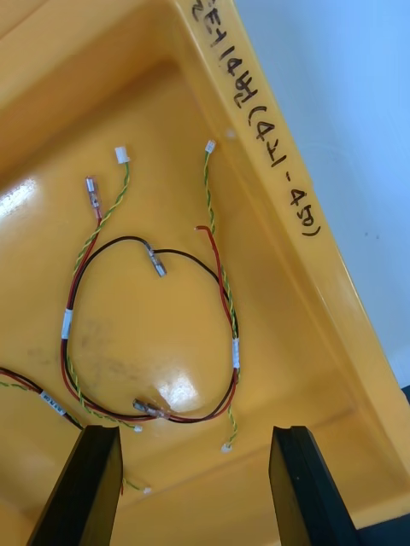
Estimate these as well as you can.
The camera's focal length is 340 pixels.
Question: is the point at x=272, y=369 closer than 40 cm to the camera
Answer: yes

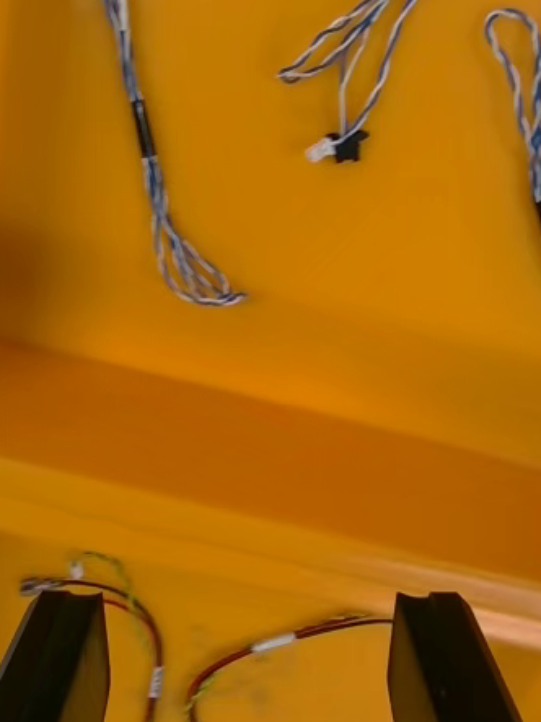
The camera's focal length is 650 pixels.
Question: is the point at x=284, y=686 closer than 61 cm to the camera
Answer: yes

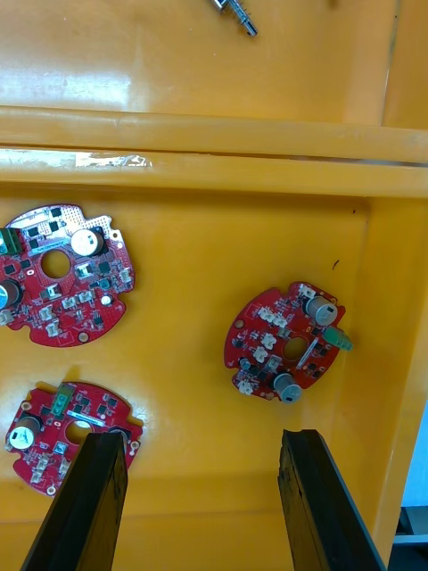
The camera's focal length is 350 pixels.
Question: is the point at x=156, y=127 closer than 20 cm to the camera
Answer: yes

